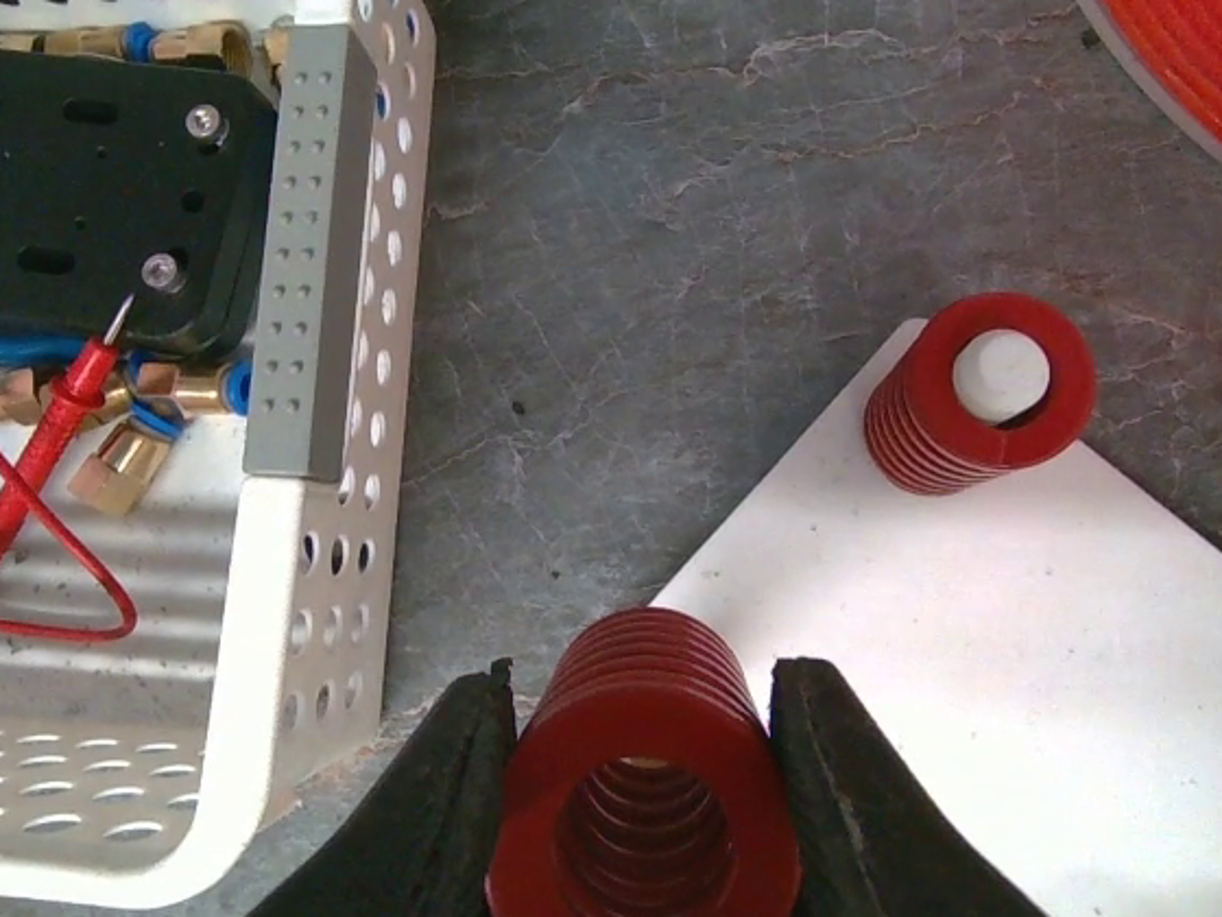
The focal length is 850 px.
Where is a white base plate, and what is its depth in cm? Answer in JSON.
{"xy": [1094, 691], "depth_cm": 17.4}
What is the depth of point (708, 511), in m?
0.205
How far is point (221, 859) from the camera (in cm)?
12.3
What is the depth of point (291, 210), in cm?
13.9
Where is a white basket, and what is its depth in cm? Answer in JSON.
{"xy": [101, 773], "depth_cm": 16.9}
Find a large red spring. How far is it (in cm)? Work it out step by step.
Position in the image: (930, 444)
Edges: (948, 309), (1004, 473)
Apparent size = sqrt((1004 - 948)^2 + (473 - 309)^2) = 173 px
Actual size ≈ 2.8 cm
Distance = focal length * actual size / apparent size = 850 * 2.8 / 173 = 13.8 cm
